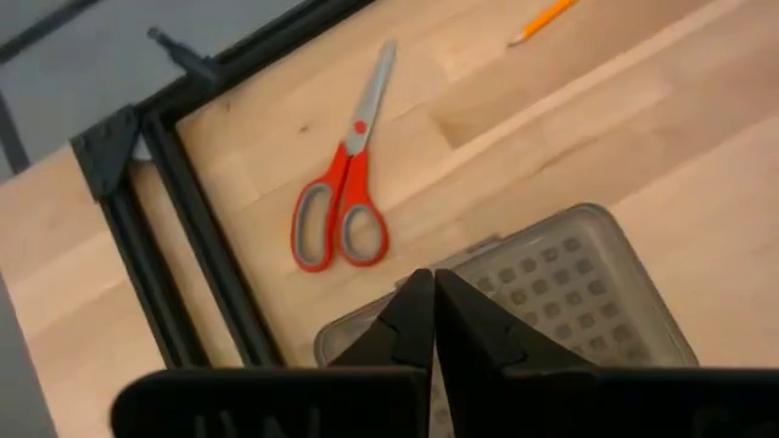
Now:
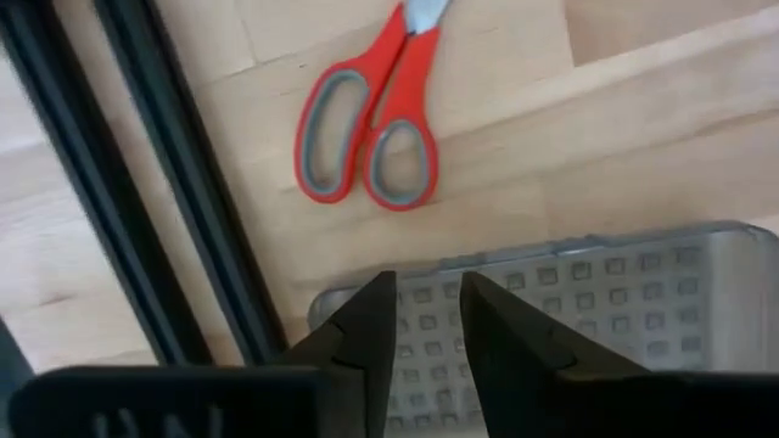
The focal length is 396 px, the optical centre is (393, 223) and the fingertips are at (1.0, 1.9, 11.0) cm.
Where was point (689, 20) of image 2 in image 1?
[507, 112]
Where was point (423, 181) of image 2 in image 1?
[379, 240]
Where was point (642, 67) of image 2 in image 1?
[491, 141]
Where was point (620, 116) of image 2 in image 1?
[490, 170]
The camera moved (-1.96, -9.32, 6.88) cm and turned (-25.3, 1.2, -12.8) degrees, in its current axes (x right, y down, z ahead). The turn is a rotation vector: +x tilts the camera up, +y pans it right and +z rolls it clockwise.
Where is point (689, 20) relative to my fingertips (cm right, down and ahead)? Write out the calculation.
In image 1: (507, 112)
Lens distortion: small
Without the rotation = (507, 112) rotated by (25.3, -1.2, 12.8) degrees = (575, -78)
Parallax in x = 575 - 689 = -114 px
Pixels from centre = 575 - 393 = 182 px
Depth = (focal length · move right - pixels from centre · move ahead) / parallax = (396 · (-1.96) - 182 · 6.88) / (-114) = (-776.16 - 1252.16) / (-114) = -2028.32 / (-114) = 17.8 cm
Right of the camera ≈ 13.5 cm
Down from the camera ≈ -9.3 cm
Offset = (right, down, depth) - fingertips = (13.5, -9.3, 17.8) - (1.0, 1.9, 11.0) = (12.5, -11.2, 6.8) cm
Between the fingers? no
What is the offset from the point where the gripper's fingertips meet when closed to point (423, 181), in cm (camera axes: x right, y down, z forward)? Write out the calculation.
In image 1: (379, 240)
Lens distortion: small
Without the rotation = (379, 240) rotated by (25.3, -1.2, 12.8) degrees = (386, 53)
Parallax in y = 53 - 181 = -128 px
Pixels from centre = 53 - 223 = -170 px
Depth = (focal length · move down - pixels from centre · move ahead) / parallax = (396 · (-9.32) - (-170) · 6.88) / (-128) = (-3690.72 - (-1169.6)) / (-128) = -2521.12 / (-128) = 19.7 cm
Right of the camera = (x - centre x) · depth / focal length = (423 - 393) · 19.7 / 396 = 1.5 cm
Down from the camera = (y - centre y) · depth / focal length = (181 - 223) · 19.7 / 396 = -2.1 cm
Offset = (right, down, depth) - fingertips = (1.5, -2.1, 19.7) - (1.0, 1.9, 11.0) = (0.5, -4.0, 8.7) cm
Between the fingers? no
